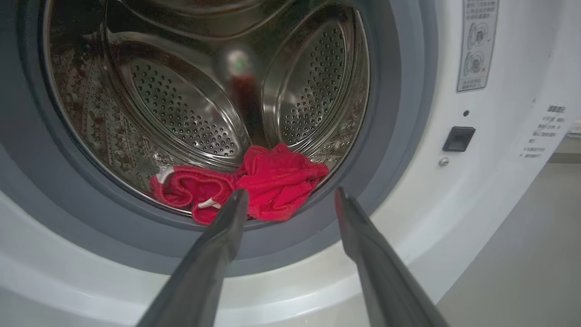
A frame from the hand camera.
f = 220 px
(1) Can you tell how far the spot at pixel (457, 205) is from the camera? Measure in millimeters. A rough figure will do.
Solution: 214 mm
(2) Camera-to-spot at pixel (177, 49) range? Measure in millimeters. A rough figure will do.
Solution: 418 mm
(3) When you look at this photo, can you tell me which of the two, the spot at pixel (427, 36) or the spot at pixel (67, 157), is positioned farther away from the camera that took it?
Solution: The spot at pixel (67, 157)
